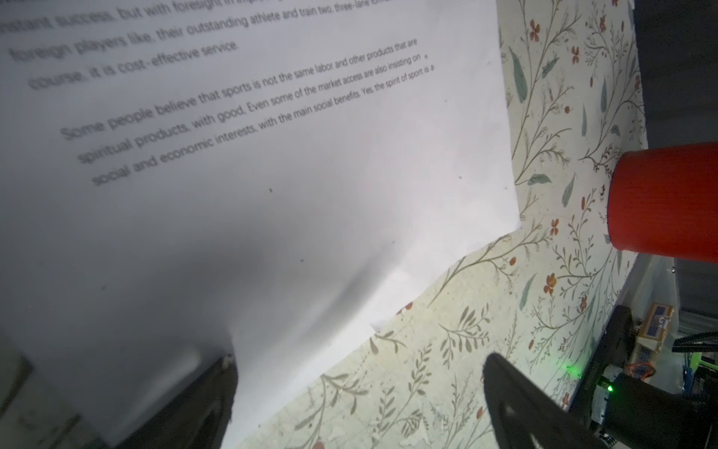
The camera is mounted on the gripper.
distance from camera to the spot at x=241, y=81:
3.6 inches.
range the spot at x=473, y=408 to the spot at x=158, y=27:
9.9 inches.
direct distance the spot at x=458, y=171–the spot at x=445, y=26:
2.9 inches.
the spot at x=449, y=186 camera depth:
5.8 inches.
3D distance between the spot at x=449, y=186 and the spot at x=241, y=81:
4.5 inches.
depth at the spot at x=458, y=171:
5.9 inches.
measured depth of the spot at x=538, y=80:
7.3 inches.
